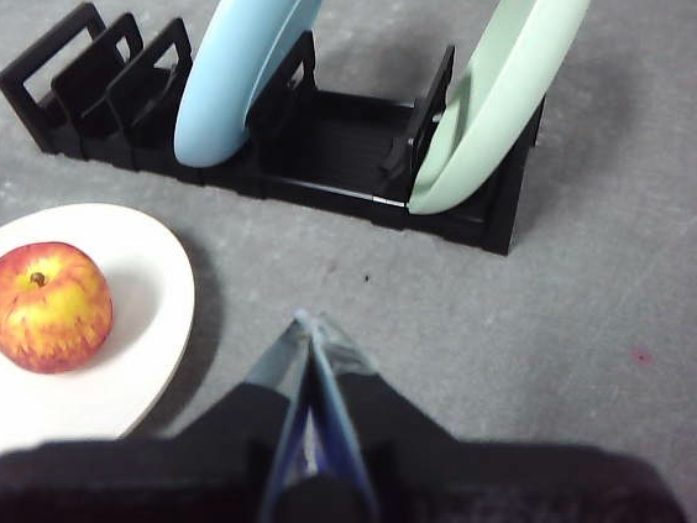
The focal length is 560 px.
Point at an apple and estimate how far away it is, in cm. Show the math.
Position in the image: (45, 299)
Endpoints: (5, 253), (87, 359)
Size in pixels = √((87 − 5)² + (359 − 253)²) = 134 px
True size ≈ 8.0 cm
Distance from the camera = focal length × true size ÷ size in pixels = 560 × 8.0 ÷ 134 = 33.4 cm
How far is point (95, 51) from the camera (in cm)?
47.7
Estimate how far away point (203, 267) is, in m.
0.392
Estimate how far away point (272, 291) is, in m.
0.370
